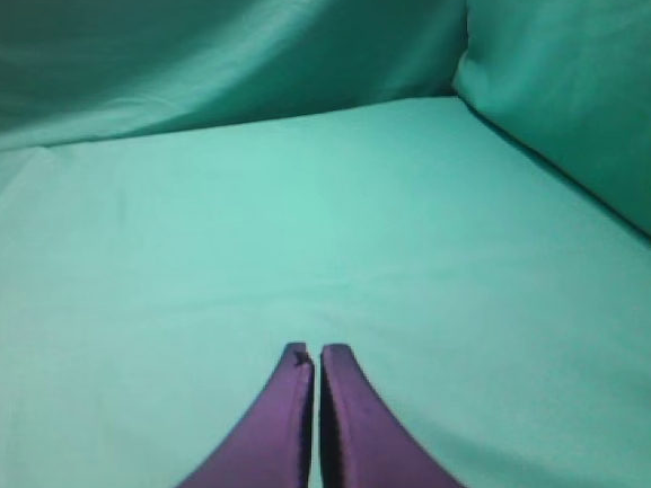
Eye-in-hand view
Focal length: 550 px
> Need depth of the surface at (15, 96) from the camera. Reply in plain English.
65.9 cm from the camera.
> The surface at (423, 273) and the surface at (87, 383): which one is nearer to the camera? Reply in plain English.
The surface at (87, 383) is in front.
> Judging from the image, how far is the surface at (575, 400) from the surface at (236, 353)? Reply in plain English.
Just about 19.5 cm.
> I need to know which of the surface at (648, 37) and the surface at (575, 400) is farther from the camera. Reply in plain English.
Looks like the surface at (648, 37).
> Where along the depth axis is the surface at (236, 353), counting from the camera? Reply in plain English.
I'd say 35.3 cm.
